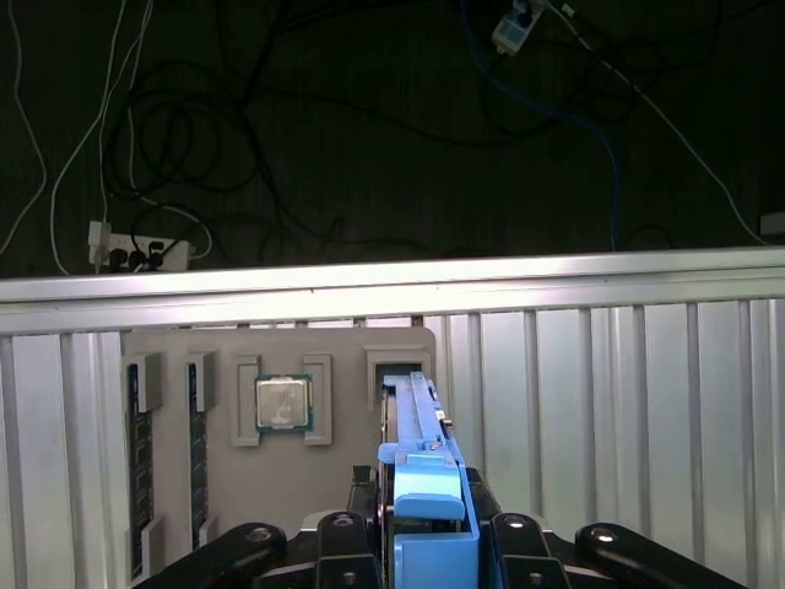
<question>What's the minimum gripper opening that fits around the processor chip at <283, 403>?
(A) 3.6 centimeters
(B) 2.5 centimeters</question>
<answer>A</answer>
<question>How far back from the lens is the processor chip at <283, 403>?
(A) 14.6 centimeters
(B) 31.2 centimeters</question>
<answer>B</answer>
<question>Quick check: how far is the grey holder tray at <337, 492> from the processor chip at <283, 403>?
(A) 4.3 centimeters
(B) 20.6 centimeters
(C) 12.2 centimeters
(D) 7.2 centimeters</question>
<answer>D</answer>
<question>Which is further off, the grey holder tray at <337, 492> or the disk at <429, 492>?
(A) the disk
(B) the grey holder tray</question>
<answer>B</answer>
